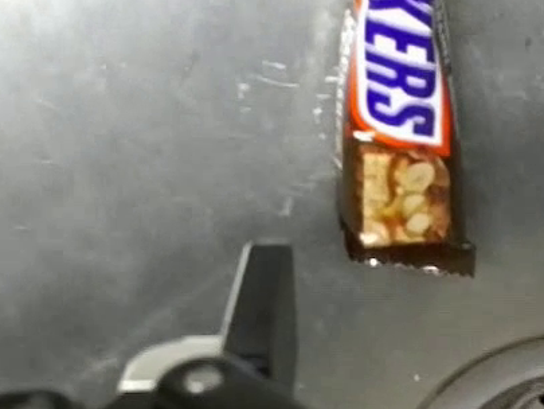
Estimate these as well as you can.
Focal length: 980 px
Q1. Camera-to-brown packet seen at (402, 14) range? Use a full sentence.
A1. Looking through the camera, the brown packet seen at (402, 14) is about 22.2 centimetres away.

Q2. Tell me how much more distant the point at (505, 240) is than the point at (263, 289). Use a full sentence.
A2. From the viewpoint, the point at (505, 240) is farther than the point at (263, 289) by approximately 12.0 centimetres.

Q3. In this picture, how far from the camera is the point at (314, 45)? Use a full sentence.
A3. Seen from the camera, the point at (314, 45) lies at a depth of 25.2 centimetres.

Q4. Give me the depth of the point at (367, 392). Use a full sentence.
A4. The point at (367, 392) is at a depth of 28.0 centimetres.

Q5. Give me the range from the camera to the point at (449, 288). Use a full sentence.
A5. From the lens, the point at (449, 288) is about 26.7 centimetres away.

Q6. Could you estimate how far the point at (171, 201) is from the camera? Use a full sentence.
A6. From the lens, the point at (171, 201) is about 27.1 centimetres away.

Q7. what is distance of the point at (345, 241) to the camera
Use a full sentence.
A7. Relative to the camera, the point at (345, 241) sits at a depth of 24.9 centimetres.

